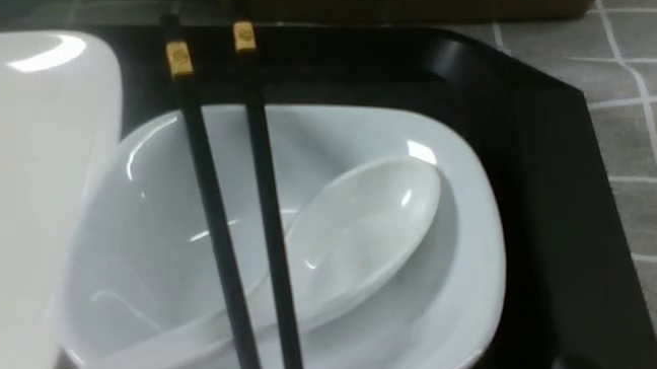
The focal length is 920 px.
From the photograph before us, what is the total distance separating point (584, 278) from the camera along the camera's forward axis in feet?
0.88

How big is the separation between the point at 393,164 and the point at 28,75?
0.496 feet

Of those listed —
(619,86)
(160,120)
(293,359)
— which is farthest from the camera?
(619,86)

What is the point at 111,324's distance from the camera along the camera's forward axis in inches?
10.25

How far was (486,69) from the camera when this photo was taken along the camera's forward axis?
357 millimetres

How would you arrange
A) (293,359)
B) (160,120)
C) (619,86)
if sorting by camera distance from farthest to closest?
1. (619,86)
2. (160,120)
3. (293,359)

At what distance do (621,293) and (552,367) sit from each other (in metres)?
0.03

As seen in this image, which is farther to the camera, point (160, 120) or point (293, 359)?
point (160, 120)

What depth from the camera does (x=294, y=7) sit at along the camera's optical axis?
1.353 feet

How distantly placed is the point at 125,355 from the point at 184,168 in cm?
8.9

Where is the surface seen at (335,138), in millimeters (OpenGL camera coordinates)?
(2, 16, -312)

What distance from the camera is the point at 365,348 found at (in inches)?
10.30

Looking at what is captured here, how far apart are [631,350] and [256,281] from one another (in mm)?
106

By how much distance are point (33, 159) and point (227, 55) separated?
0.320 ft

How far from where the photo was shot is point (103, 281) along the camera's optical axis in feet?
0.90

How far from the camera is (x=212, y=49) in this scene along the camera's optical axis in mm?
391

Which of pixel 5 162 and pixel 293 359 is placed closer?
pixel 293 359

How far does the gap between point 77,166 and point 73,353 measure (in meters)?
0.10

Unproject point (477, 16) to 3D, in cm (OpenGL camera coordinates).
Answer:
(6.8, 7.6, -41.7)

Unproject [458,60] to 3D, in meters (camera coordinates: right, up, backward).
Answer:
(0.053, 0.051, -0.376)

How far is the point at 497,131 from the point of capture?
33.5 centimetres

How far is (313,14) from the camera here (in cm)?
41.6

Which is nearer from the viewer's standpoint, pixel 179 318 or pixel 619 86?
pixel 179 318
